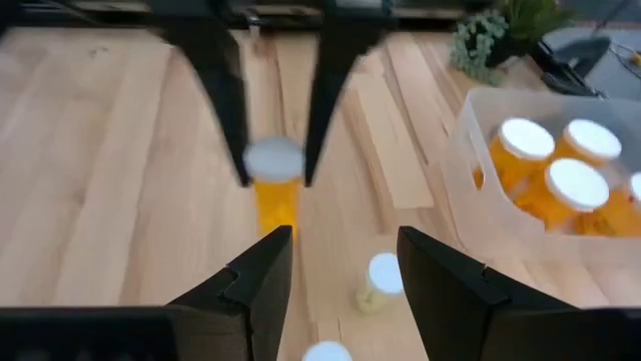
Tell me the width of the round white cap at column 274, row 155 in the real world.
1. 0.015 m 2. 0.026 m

2. 0.026 m

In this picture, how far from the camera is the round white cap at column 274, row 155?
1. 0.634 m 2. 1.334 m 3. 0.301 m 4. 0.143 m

4. 0.143 m

